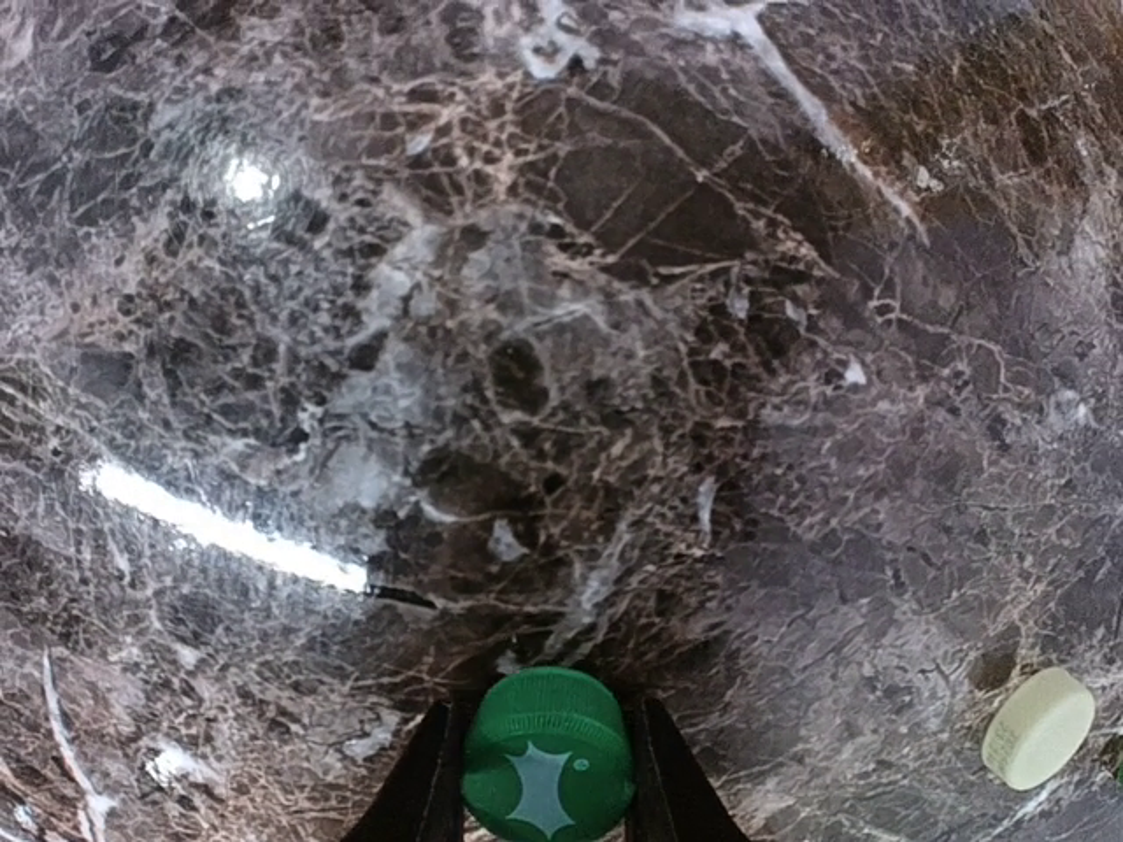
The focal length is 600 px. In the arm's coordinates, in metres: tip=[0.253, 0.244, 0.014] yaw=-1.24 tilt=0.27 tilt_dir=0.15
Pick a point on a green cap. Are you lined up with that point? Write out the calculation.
Green cap: at (546, 756)
Going straight down, the gripper lands at: (547, 726)
Gap right in the picture ≈ -0.002 m
Gap up in the picture ≈ 0.005 m (measured in the arm's xy plane; from this camera angle, the point appears below the landing spot)
Picture right, in the arm's axes = (cos(yaw), sin(yaw)) = (cos(-1.24), sin(-1.24)) = (0.325, -0.946)
Picture up, in the arm's axes = (-sin(yaw), cos(yaw)) = (0.946, 0.325)
Move = gap right × picture right + gap up × picture up = -0.002 × (0.325, -0.946) + 0.005 × (0.946, 0.325) = (0.004, 0.004) m
Goal = tip + move = (0.253, 0.244) + (0.004, 0.004) = (0.257, 0.248) m
Distance to move = √(0.004² + 0.004²) = 0.006 m
Lined up (within 0.02 m)? 0.006 < 0.02, so yes
